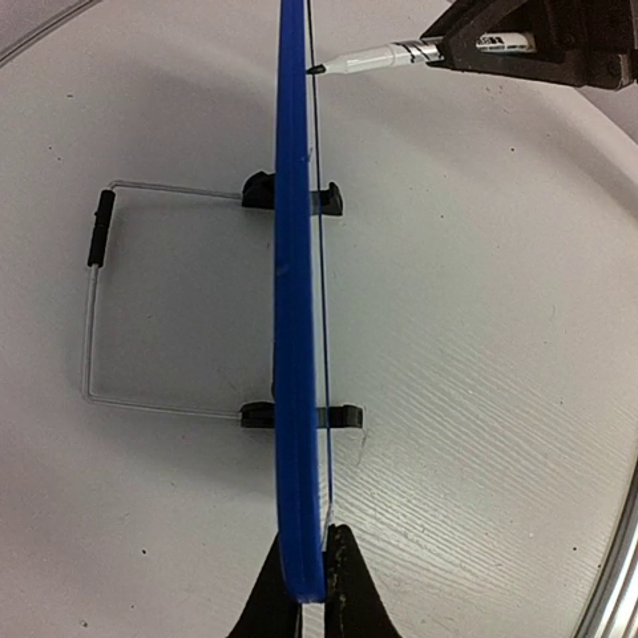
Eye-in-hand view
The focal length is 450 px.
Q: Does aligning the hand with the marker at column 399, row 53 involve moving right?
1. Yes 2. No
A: 1
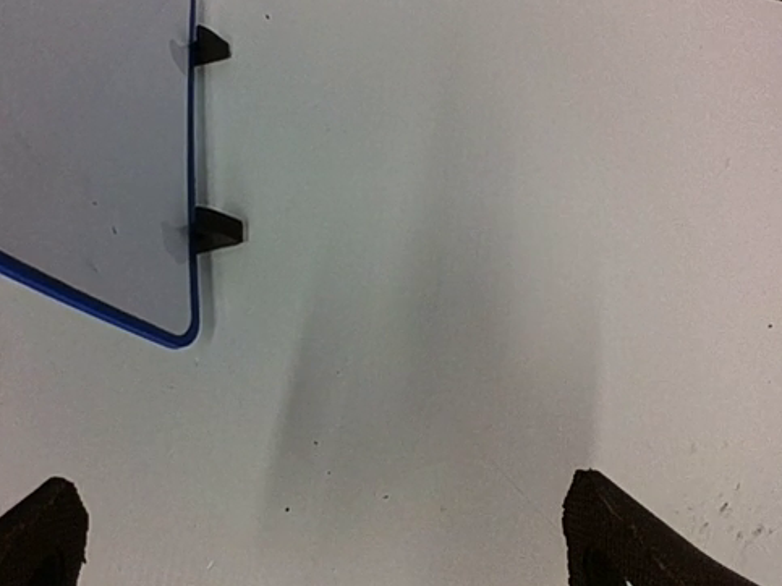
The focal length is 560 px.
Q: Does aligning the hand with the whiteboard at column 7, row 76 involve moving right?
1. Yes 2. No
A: 2
